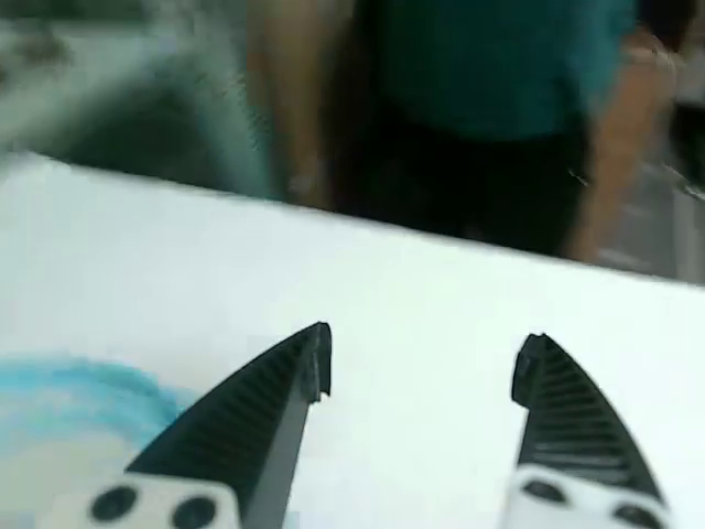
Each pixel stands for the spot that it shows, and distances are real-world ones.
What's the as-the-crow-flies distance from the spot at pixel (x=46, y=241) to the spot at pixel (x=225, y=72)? 0.590 meters
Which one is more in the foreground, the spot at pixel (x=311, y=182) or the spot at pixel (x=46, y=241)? The spot at pixel (x=46, y=241)
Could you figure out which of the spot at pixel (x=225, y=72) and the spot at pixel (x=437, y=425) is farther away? The spot at pixel (x=225, y=72)
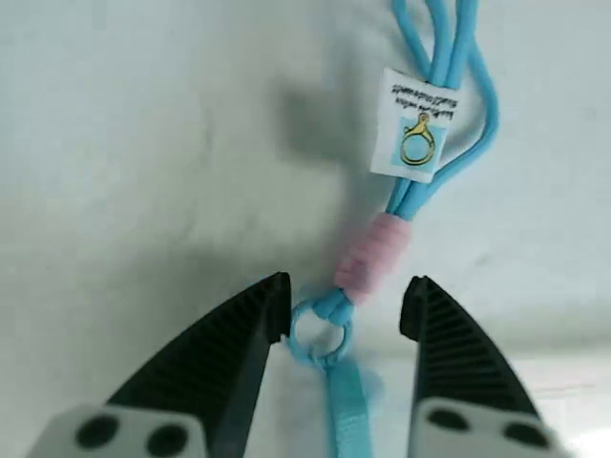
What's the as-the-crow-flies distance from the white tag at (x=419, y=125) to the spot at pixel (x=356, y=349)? 0.088 meters
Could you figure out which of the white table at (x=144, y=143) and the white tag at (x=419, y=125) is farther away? The white table
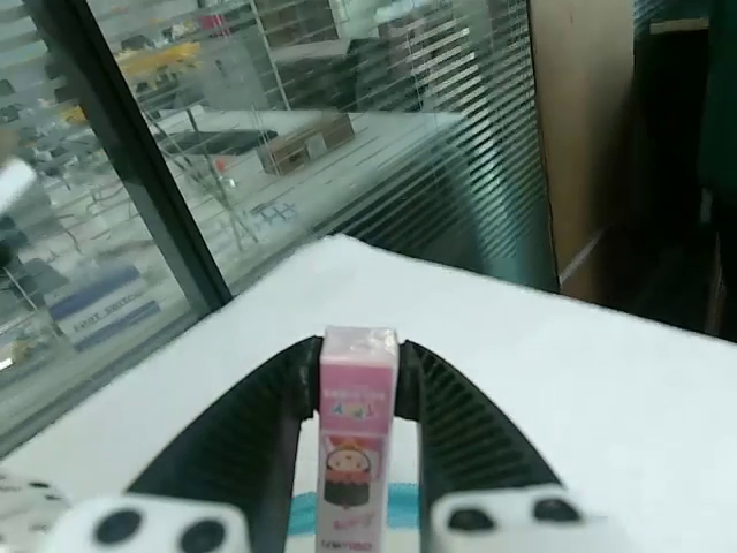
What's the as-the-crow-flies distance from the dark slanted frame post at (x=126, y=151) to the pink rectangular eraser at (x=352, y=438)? 0.585 meters
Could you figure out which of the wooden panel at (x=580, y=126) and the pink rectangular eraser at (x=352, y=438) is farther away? The wooden panel
